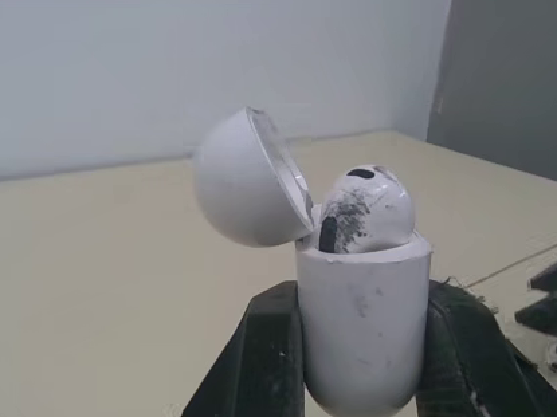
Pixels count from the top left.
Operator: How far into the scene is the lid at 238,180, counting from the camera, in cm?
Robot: ~6.9 centimeters.
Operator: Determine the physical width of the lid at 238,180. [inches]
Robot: ~0.6 inches.
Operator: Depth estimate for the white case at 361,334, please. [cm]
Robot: ~7.3 centimeters.
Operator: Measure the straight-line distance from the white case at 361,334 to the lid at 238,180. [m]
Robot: ~0.027 meters.
